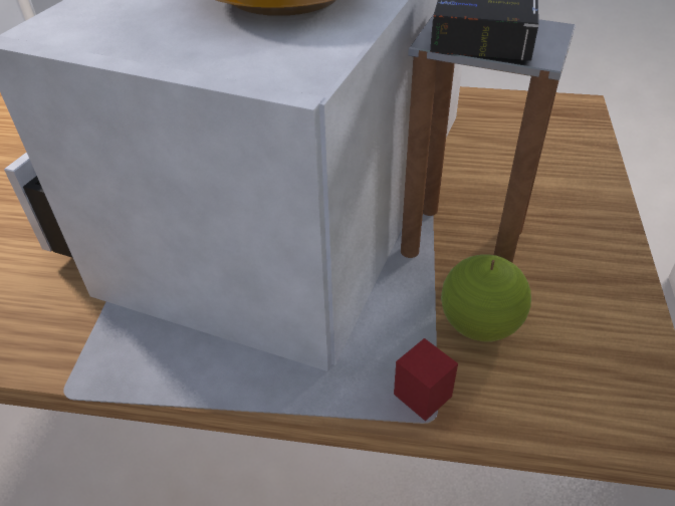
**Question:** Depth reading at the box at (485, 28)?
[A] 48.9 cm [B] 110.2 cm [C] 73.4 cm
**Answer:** A

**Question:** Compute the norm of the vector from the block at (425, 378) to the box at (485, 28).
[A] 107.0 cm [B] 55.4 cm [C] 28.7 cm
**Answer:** C

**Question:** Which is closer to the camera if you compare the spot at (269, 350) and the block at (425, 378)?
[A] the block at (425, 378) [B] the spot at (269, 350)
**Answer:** A

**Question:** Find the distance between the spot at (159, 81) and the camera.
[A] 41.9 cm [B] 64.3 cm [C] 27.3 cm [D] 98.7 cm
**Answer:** A

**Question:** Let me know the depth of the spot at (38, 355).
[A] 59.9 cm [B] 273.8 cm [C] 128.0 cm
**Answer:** A

